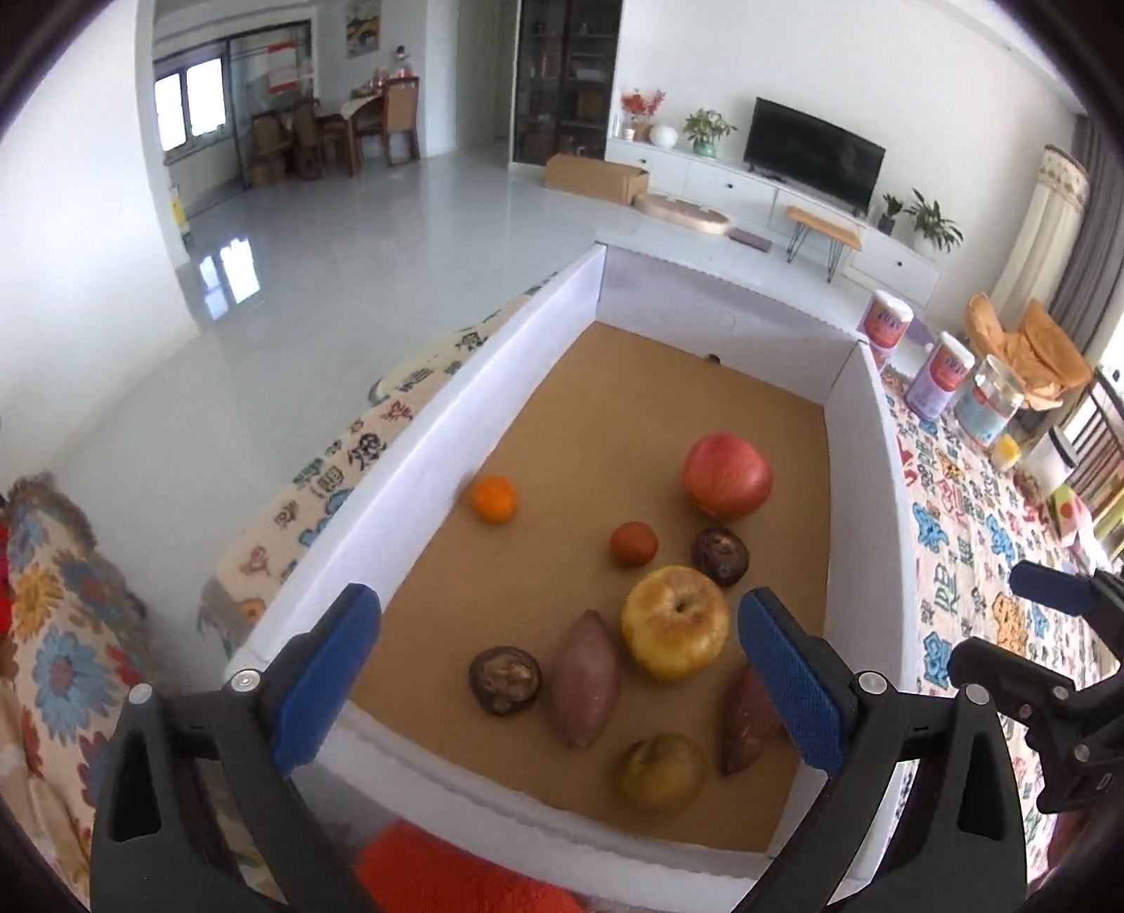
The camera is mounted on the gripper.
Where along the depth axis is the yellow apple at (675,621), counting from the camera (mm)? Answer: 217mm
The yellow apple at (675,621) is how far from the brownish pear at (662,770) (mm)? Answer: 81mm
Grasp planning: width of the small rust-orange fruit at (632,543) (mm)? Answer: 33mm
Ignore everything else; how wide is the tangerine at (494,500) (mm)? Answer: 32mm
Taking depth into account, what's the distance between the white box at (422,451) and the tangerine at (494,500) (mm)? Answer: 79mm
Which one is more distant from the lens: the brownish pear at (662,770) or the red apple at (728,477)? Answer: The red apple
